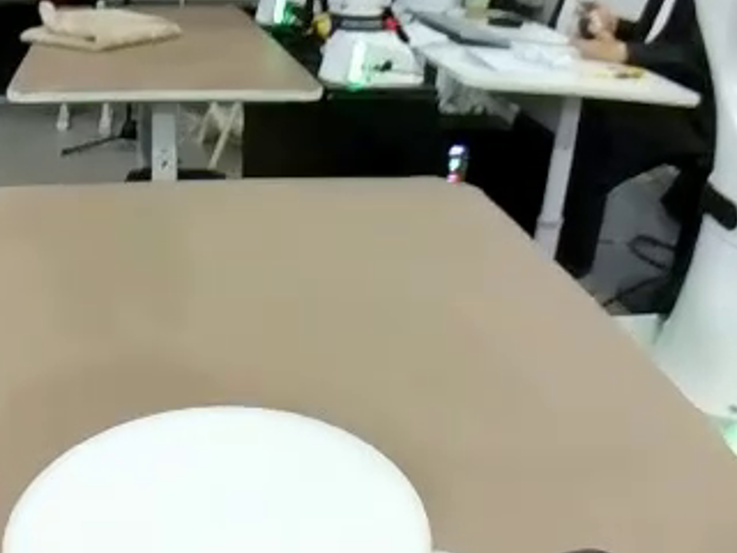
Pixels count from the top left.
1. Depth estimate for the spot at column 371, row 213, please.
(1) 67 cm (2) 31 cm
(1) 67 cm
2. Depth estimate for the spot at column 636, row 118, please.
(1) 205 cm (2) 104 cm
(1) 205 cm
3. Depth estimate for the spot at column 413, row 5, please.
(1) 252 cm (2) 452 cm
(1) 252 cm
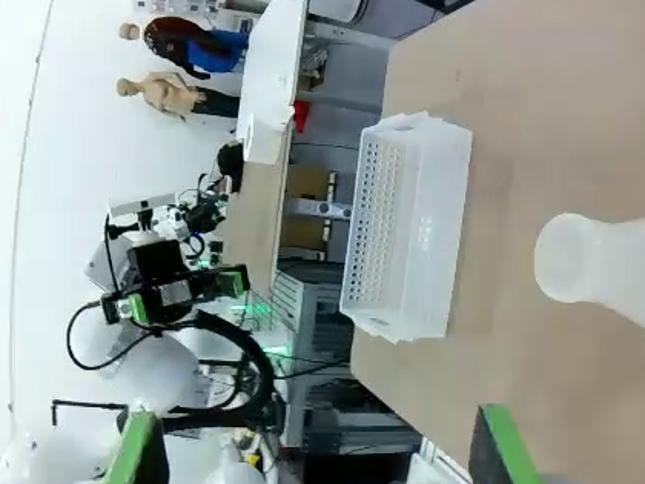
4. Depth estimate for the spot at column 553, row 311, please.
(1) 51 cm (2) 30 cm
(1) 51 cm
5. Depth estimate for the spot at column 241, row 243, please.
(1) 228 cm (2) 26 cm (3) 110 cm (4) 53 cm
(1) 228 cm
6. Depth estimate for the spot at column 223, row 116, please.
(1) 970 cm (2) 492 cm (3) 250 cm
(2) 492 cm
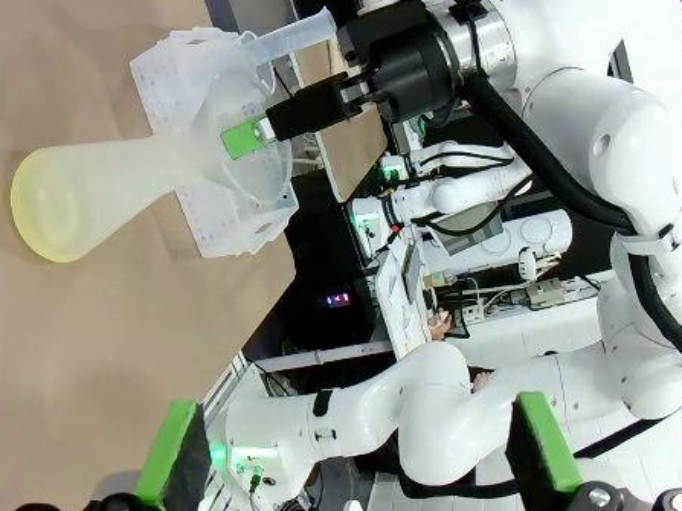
7. Depth estimate for the solutions at column 51, row 203, please.
(1) 42 cm (2) 23 cm
(1) 42 cm
8. Depth estimate for the brown tabletop at column 12, row 385, please.
(1) 19 cm (2) 10 cm (3) 37 cm
(3) 37 cm
9. Depth estimate for the spot at column 502, row 350, please.
(1) 275 cm (2) 421 cm (3) 645 cm (4) 988 cm
(2) 421 cm
